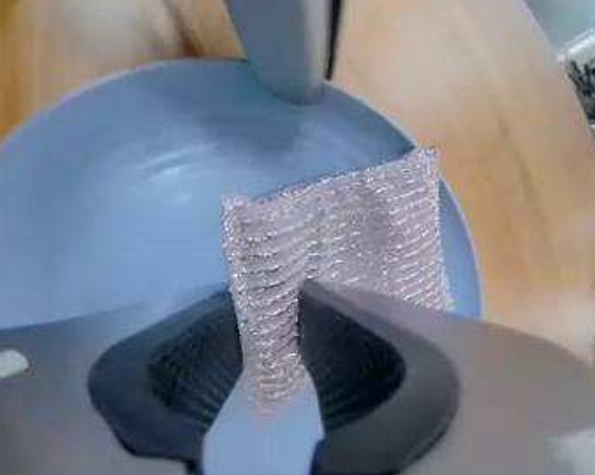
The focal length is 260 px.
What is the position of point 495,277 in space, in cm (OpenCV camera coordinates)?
(15.9, 4.1, 19.9)

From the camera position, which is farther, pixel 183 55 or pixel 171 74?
pixel 183 55

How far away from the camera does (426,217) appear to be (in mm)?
128

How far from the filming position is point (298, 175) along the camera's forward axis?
4.94 inches

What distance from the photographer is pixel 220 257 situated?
116mm

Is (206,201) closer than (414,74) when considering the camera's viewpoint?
Yes

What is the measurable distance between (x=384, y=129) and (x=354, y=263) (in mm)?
69

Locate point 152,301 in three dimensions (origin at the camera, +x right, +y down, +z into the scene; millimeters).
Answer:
(-59, 29, 105)

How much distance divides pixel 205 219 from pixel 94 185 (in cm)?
4.9

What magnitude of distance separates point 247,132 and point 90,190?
0.073m

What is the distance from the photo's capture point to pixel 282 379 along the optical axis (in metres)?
0.117

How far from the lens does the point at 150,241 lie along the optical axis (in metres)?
0.104

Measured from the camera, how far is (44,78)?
8.3 cm

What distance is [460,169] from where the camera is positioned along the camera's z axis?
186 millimetres

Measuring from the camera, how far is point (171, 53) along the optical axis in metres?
0.109

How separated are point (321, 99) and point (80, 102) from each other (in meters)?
0.105

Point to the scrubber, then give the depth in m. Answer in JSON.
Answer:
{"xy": [345, 233], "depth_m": 0.119}

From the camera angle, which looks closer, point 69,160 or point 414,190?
point 69,160
